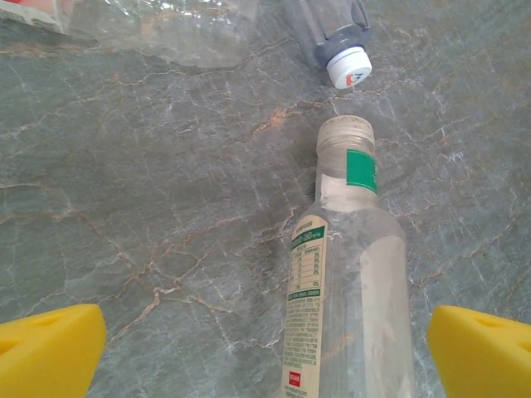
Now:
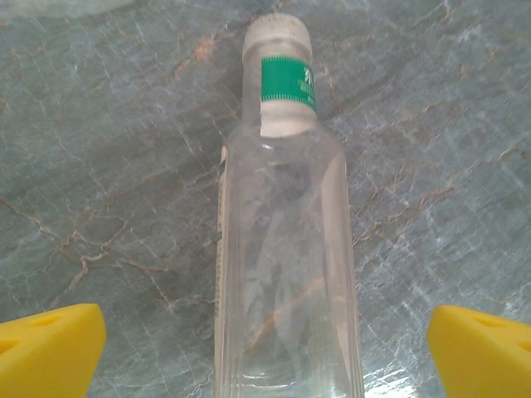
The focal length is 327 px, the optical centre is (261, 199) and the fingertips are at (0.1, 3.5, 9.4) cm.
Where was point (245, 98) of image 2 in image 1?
[322, 176]
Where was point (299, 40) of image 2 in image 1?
[371, 141]
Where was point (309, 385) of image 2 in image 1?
out of view
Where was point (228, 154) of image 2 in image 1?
[327, 224]
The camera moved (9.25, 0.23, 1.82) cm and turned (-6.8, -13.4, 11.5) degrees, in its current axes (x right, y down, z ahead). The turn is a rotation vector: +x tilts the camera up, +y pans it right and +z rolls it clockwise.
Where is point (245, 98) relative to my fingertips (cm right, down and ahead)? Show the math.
Match in image 1: (322, 176)
Lens distortion: small
With the camera's turn undone = (322, 176) rotated by (6.8, 13.4, -11.5) degrees = (397, 112)
Parallax in x = 397 - 245 = 152 px
Pixels from centre = 397 - 261 = 136 px
Depth = (focal length * move right - pixels from centre * move ahead) / parallax = (327 * 9.25 - 136 * 1.82) / 152 = (3024.75 - 247.52) / 152 = 2777.23 / 152 = 18.3 cm
Right of the camera = (x - centre x) * depth / focal length = (245 - 261) * 18.3 / 327 = -0.9 cm
Down from the camera = (y - centre y) * depth / focal length = (98 - 199) * 18.3 / 327 = -5.7 cm
Offset = (right, down, depth) - fingertips = (-0.9, -5.7, 18.3) - (0.1, 3.5, 9.4) = (-1.0, -9.2, 8.9) cm
Between the fingers? no
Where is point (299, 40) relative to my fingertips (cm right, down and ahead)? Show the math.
Match in image 1: (371, 141)
Lens distortion: small
With the camera's turn undone = (371, 141) rotated by (6.8, 13.4, -11.5) degrees = (450, 58)
Parallax in x = 450 - 299 = 151 px
Pixels from centre = 450 - 261 = 189 px
Depth = (focal length * move right - pixels from centre * move ahead) / parallax = (327 * 9.25 - 189 * 1.82) / 151 = (3024.75 - 343.98) / 151 = 2680.77 / 151 = 17.8 cm
Right of the camera = (x - centre x) * depth / focal length = (299 - 261) * 17.8 / 327 = 2.1 cm
Down from the camera = (y - centre y) * depth / focal length = (40 - 199) * 17.8 / 327 = -8.7 cm
Offset = (right, down, depth) - fingertips = (2.1, -8.7, 17.8) - (0.1, 3.5, 9.4) = (2.0, -12.2, 8.4) cm
Between the fingers? no
